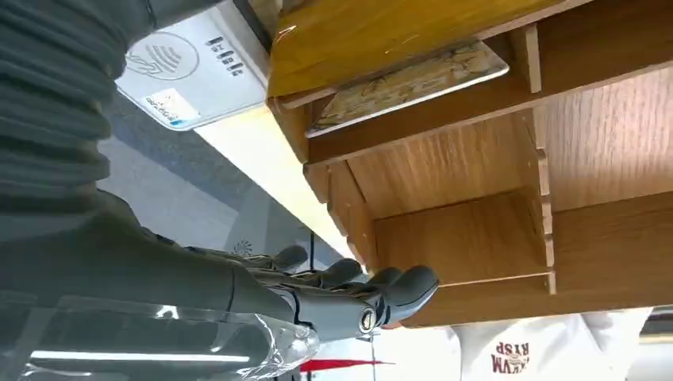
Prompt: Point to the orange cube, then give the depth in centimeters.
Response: I can't see the orange cube here.

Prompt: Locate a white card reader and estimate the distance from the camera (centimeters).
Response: <190, 75>, 18 cm

